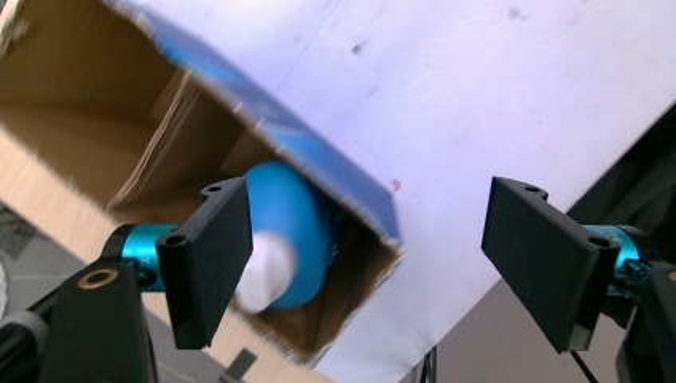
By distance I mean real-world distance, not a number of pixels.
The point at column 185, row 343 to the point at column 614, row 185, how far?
About 52.3 centimeters
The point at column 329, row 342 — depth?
About 20.8 centimeters
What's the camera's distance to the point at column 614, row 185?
About 43.1 centimeters
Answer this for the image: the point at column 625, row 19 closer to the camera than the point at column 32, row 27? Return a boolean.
False
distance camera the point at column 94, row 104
About 28.2 centimeters
